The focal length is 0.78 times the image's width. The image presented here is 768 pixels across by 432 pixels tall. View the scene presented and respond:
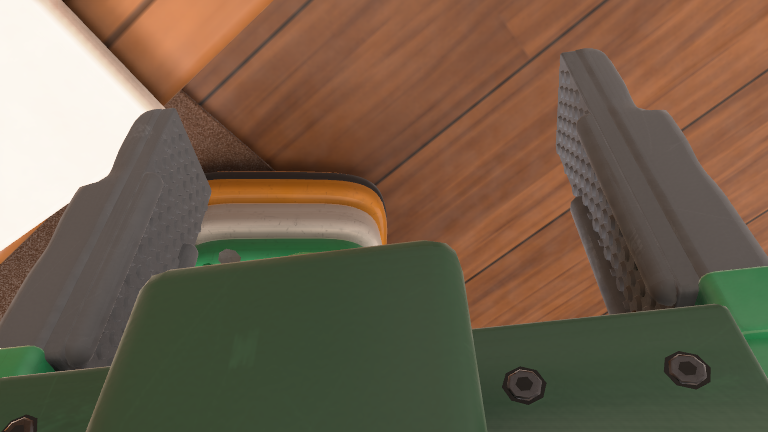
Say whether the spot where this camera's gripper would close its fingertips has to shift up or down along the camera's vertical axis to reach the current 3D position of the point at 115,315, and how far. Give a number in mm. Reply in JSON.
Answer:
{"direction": "down", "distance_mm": 41}

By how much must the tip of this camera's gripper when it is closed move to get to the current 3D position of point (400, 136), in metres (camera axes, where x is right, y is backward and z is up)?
(0.039, -1.149, 0.149)

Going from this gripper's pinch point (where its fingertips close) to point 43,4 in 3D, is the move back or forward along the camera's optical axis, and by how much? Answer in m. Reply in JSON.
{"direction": "forward", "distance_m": 0.177}

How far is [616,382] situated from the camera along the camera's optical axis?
0.067 meters

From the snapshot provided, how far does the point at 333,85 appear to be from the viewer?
1222 mm

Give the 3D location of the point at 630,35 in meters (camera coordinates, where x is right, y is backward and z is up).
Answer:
(0.510, -1.248, 0.373)

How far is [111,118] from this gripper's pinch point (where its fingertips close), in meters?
0.275

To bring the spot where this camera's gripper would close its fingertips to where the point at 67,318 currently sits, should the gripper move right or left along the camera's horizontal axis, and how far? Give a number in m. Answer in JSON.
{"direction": "left", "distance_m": 0.050}

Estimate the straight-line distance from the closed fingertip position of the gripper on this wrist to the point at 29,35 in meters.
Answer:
0.281

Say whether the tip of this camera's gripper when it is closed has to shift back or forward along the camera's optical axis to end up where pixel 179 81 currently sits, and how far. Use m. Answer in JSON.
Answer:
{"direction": "forward", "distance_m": 0.233}

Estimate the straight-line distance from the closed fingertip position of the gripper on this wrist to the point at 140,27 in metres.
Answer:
0.272

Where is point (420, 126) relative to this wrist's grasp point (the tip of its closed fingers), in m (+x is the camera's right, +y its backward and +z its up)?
(0.082, -1.142, 0.170)

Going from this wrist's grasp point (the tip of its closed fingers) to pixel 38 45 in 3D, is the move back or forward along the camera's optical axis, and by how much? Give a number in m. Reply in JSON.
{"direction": "forward", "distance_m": 0.188}

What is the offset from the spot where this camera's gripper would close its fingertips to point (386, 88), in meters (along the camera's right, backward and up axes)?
(0.008, -1.084, 0.239)

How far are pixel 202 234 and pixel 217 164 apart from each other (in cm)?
21.2

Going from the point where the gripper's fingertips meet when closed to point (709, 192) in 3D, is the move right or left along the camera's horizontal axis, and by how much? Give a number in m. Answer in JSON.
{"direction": "right", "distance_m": 0.057}

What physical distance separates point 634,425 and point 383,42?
1.181m

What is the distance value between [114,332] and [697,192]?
0.345 ft

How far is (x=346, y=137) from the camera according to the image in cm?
129.0

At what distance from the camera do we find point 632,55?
4.178 feet
